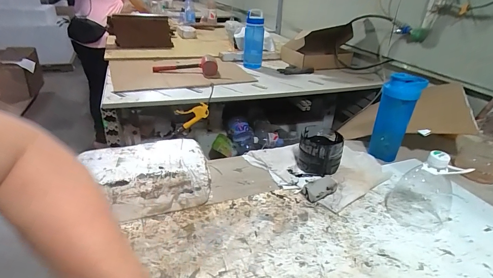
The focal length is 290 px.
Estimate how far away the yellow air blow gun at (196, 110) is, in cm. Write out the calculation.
Edges: (182, 125), (209, 111)
Real span ≈ 13.0 cm
Span in the image = √((209 - 182)² + (125 - 111)²) = 30 px
Depth = focal length × real span / span in the image = 290 × 13.0 / 30 = 125.7 cm
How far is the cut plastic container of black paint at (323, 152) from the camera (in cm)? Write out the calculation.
Edges: (298, 151), (342, 151)
Real span ≈ 11.1 cm
Span in the image = 342 - 298 = 44 px
Depth = focal length × real span / span in the image = 290 × 11.1 / 44 = 73.2 cm
